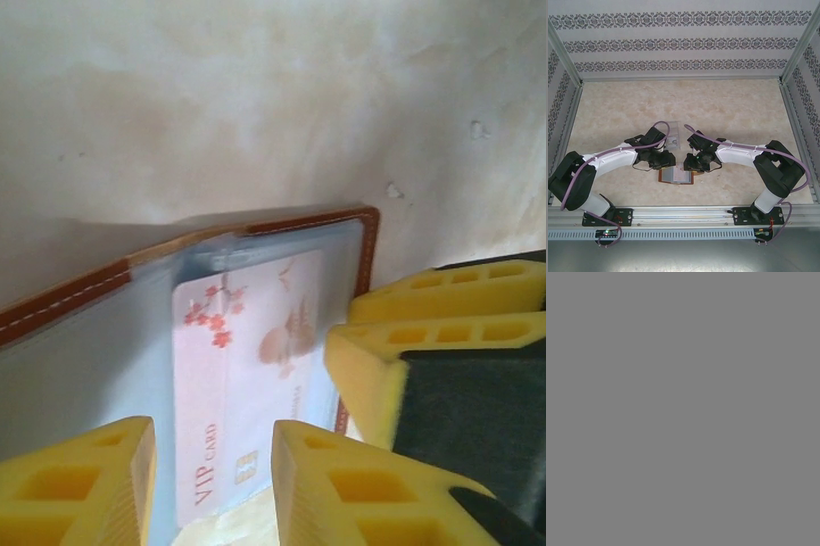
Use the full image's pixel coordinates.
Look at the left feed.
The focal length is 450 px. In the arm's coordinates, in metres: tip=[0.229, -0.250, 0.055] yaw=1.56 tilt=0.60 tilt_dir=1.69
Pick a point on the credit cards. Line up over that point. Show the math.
Credit cards: at (253, 342)
Spot straight below the gripper: (148, 369)
Gap right in the image ~ 0.034 m
Gap up in the image ~ -0.002 m
Image right, in the arm's axes = (cos(yaw), sin(yaw)) = (cos(1.56), sin(1.56)) = (0.011, 1.000)
Image up, in the arm's axes = (-sin(yaw), cos(yaw)) = (-1.000, 0.011)
Move = gap right * image right + gap up * image up = 0.034 * (0.011, 1.000) + (-0.002) * (-1.000, 0.011) = (0.002, 0.034) m
Target = tip + move = (0.229, -0.250) + (0.002, 0.034) = (0.231, -0.216) m
Distance to move = sqrt(0.002**2 + 0.034**2) = 0.034 m
Lined up already (within 0.02 m)? 0.034 >= 0.02, so no
